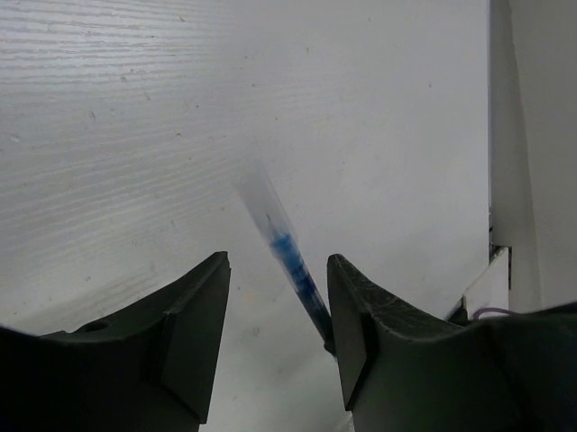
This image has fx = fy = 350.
How far would I have to move to get from pixel [526, 268] to pixel [374, 184] in a straight line?
a) 24.9 cm b) 92.5 cm c) 13.0 cm d) 48.0 cm
Answer: d
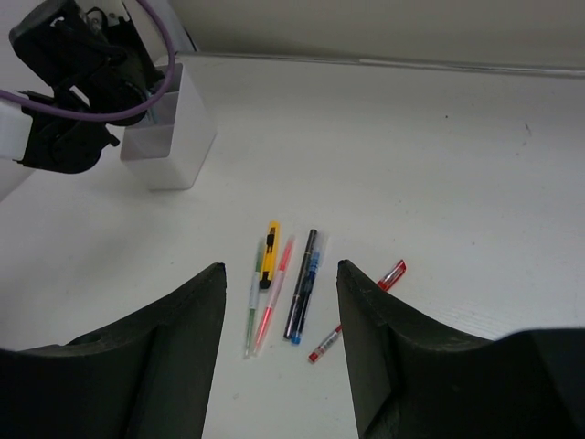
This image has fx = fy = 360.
How far would I have to move to get from pixel [169, 209] to pixel [24, 365] in a straight line?
a) 54.7 cm b) 33.0 cm
Answer: a
